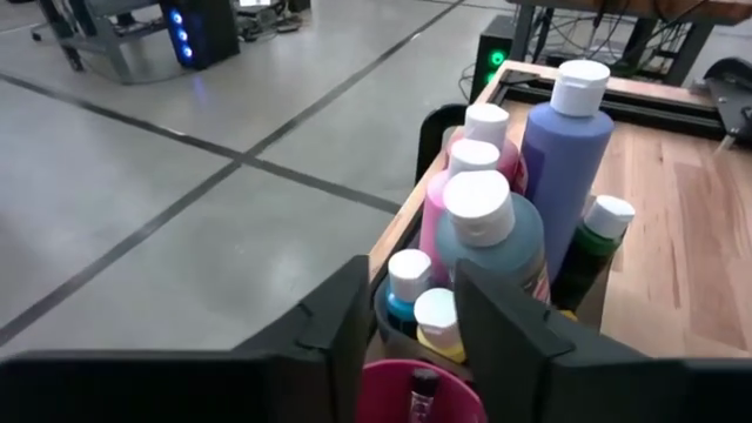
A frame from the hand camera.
lateral correction for the tall blue bottle at 570,128 - right
range to the pink cup at 384,382 from gripper tips - 3.0 in
fingertips to the tall blue bottle at 570,128 along approach axis - 5.1 in
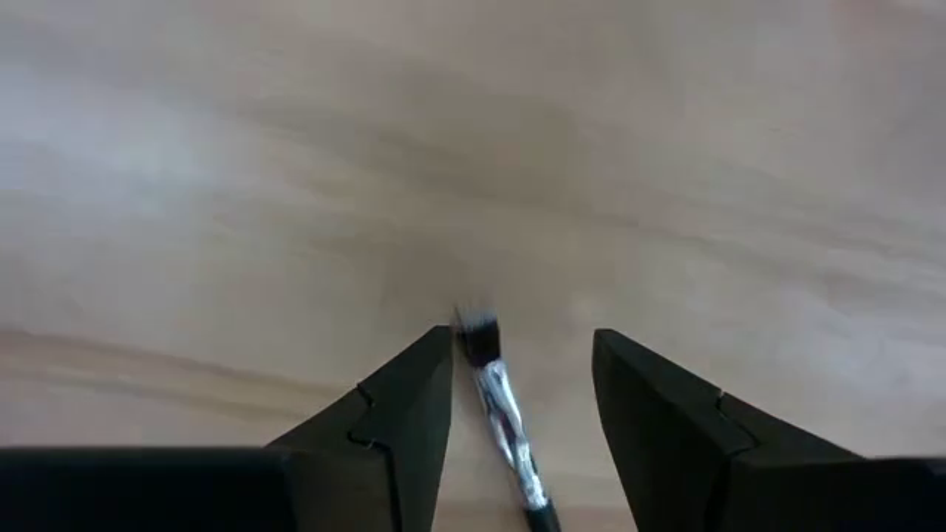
lateral correction for the brush - left
fingertips to the brush along approach axis - 0.4 in
